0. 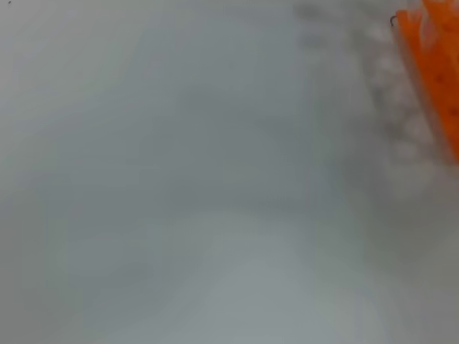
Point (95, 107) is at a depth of forty-seven centimetres.
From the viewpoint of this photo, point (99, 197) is forty-two centimetres away.
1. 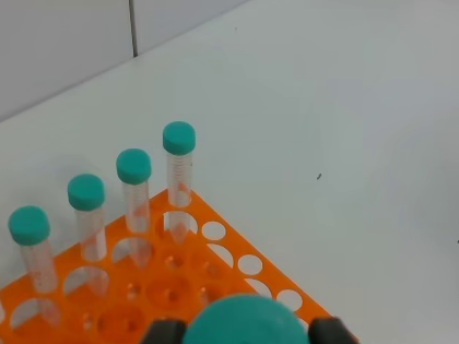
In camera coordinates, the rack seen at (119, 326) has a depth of forty centimetres.
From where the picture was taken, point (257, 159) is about fifty-three centimetres away.
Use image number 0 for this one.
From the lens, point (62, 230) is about forty centimetres away.
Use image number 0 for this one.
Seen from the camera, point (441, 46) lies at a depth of forty-five centimetres.
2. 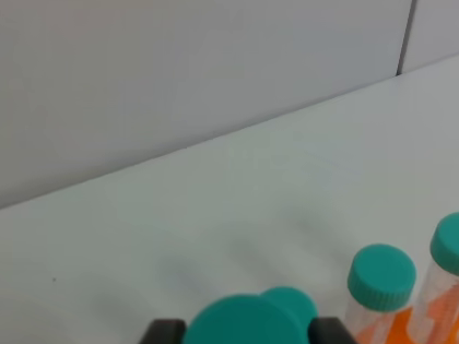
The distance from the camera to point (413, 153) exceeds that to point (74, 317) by nine centimetres.
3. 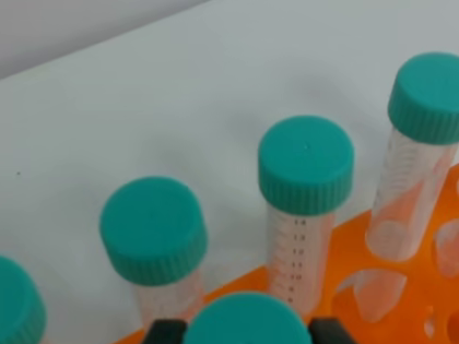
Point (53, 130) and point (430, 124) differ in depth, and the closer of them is point (430, 124).
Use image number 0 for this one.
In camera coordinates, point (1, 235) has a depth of forty centimetres.
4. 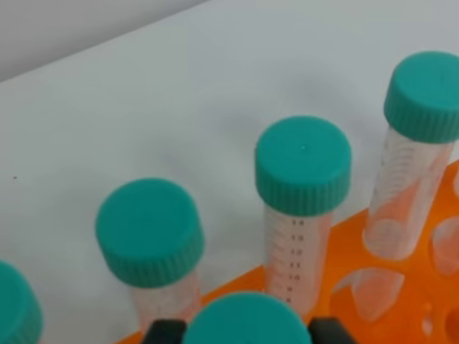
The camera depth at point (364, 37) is thirty-five centimetres.
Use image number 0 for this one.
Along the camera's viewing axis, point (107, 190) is forty-two centimetres out.
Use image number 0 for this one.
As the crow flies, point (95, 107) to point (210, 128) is eight centimetres.
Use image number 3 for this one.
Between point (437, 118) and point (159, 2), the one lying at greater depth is point (159, 2).
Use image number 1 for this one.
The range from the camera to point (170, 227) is forty-five centimetres.
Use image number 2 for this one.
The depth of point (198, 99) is thirty-six centimetres.
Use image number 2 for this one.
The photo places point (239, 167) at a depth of thirty-seven centimetres.
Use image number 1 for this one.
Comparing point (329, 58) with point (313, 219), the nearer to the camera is point (313, 219).
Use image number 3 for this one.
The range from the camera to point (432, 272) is twenty centimetres.
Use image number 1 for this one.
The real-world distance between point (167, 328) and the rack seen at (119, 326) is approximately thirty centimetres.
